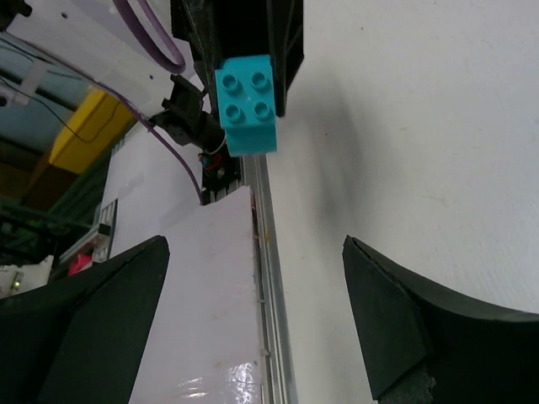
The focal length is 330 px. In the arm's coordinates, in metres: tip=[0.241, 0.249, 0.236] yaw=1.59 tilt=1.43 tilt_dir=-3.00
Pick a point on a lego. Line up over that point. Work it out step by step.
Lego: at (244, 80)
Going straight down, the gripper lands at: (418, 314)
Offset right in the image ~ 0.003 m
Offset up in the image ~ 0.090 m
Image right, in the arm's axes = (cos(yaw), sin(yaw)) = (cos(1.59), sin(1.59)) = (-0.019, 1.000)
Image up, in the arm's axes = (-sin(yaw), cos(yaw)) = (-1.000, -0.019)
Move = offset right * image right + offset up * image up = 0.003 * (-0.019, 1.000) + 0.090 * (-1.000, -0.019) = (-0.090, 0.001) m
Target = tip + move = (0.241, 0.249) + (-0.090, 0.001) = (0.151, 0.250) m
Length of the move = sqrt((-0.090)**2 + 0.001**2) = 0.090 m
Lined up already (within 0.02 m)? 0.090 >= 0.02, so no
